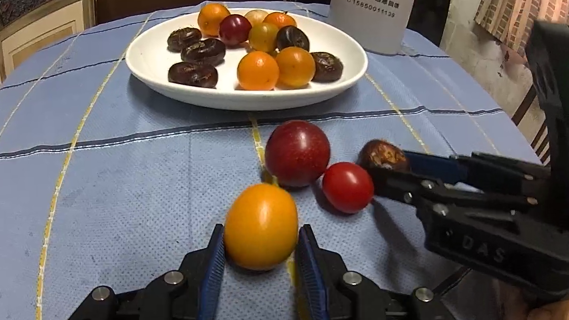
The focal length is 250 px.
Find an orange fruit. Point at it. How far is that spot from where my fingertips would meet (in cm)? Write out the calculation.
Where the fingertips would meet: at (261, 235), depth: about 13.1 cm
Orange fruit: at (260, 226), depth: about 10.3 cm
Forward = object depth - fingertip depth = 10.3 - 13.1 = -2.8 cm
Right of the fingertips: about 0.0 cm
Down from the fingertips: about -1.1 cm
Total distance = sqrt(forward^2 + right^2 + down^2) = sqrt((-2.8)^2 + 0.0^2 + (-1.1)^2) = 3.0 cm
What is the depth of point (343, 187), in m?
0.134
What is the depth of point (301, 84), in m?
0.206
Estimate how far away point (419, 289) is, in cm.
6.6
